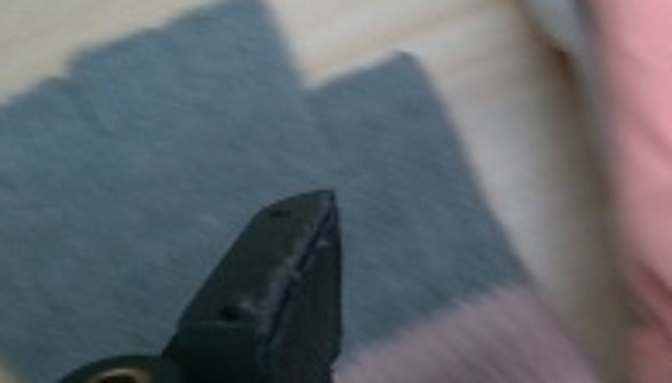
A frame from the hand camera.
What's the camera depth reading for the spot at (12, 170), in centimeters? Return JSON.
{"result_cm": 18.6}
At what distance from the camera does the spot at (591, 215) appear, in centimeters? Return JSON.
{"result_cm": 16.3}
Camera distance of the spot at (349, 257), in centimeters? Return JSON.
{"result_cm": 16.6}
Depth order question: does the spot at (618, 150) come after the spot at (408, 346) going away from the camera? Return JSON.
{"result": false}
